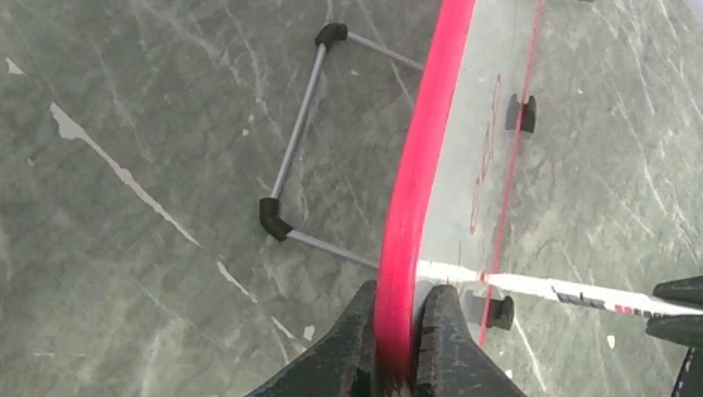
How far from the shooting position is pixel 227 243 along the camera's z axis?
1.152 ft

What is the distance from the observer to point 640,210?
53.0cm

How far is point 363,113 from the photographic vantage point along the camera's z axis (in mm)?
418

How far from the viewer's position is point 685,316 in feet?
0.850

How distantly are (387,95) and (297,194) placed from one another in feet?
0.330

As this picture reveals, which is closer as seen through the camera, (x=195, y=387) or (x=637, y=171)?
(x=195, y=387)

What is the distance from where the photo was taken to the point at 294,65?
40.6 centimetres

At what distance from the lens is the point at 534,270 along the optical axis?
45.2 cm

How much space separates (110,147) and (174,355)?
0.355 feet

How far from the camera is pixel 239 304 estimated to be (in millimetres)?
343

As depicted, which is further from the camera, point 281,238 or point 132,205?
point 281,238

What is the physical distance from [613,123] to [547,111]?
81mm

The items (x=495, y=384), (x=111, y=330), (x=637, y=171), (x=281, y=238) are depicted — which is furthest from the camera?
(x=637, y=171)

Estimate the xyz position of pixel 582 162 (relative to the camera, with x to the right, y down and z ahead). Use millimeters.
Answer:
(190, -30, 513)

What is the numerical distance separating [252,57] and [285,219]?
3.93 inches

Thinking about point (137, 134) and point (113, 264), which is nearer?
point (113, 264)

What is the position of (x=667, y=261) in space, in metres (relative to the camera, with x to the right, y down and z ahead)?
(0.273, 0.054, 0.525)

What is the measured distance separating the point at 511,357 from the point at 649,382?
0.449ft

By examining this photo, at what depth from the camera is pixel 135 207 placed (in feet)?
1.102

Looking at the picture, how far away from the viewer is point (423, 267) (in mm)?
117

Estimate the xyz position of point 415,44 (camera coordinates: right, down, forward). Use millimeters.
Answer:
(47, -109, 460)

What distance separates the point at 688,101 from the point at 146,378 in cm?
56.5

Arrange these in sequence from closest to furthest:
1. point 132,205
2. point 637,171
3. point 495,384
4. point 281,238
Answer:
point 495,384 < point 132,205 < point 281,238 < point 637,171
